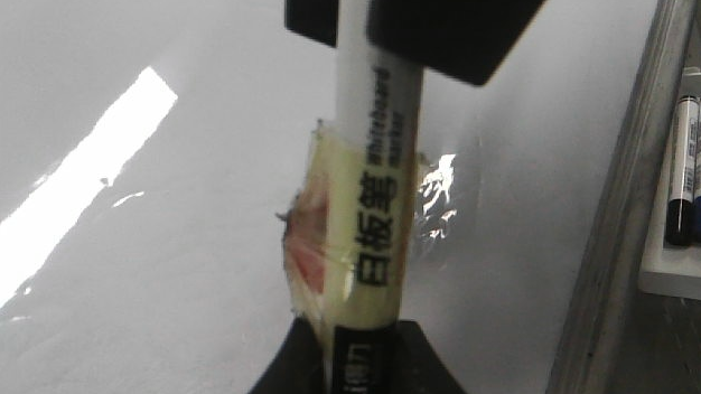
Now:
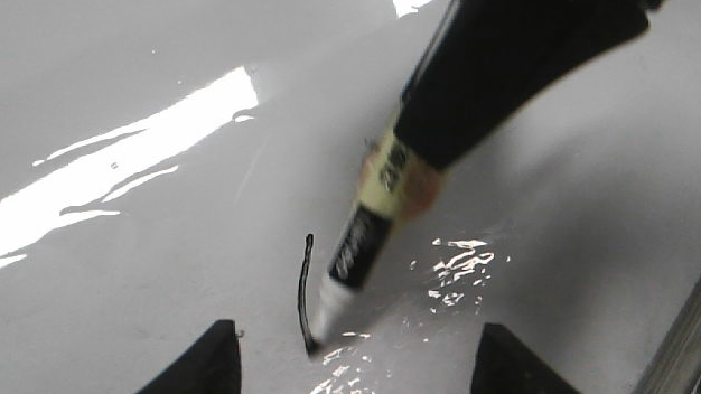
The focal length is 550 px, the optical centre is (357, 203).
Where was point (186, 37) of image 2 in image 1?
out of view
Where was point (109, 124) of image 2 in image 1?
out of view
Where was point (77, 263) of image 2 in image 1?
out of view
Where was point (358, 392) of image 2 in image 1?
hidden
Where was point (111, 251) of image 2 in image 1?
out of view
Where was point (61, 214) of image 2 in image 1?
out of view
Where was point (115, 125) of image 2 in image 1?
out of view
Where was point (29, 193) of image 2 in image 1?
out of view
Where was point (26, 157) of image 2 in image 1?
out of view
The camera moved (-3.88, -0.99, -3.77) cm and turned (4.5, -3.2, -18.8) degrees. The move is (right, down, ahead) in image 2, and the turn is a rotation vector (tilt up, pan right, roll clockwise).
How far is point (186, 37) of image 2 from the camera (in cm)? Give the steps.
Same point in image 1: out of view, so can't triangulate
Depth by eye ≈ 22.4 cm
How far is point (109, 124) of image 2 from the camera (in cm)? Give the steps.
Same point in image 1: out of view, so can't triangulate
Depth by eye ≈ 20.0 cm
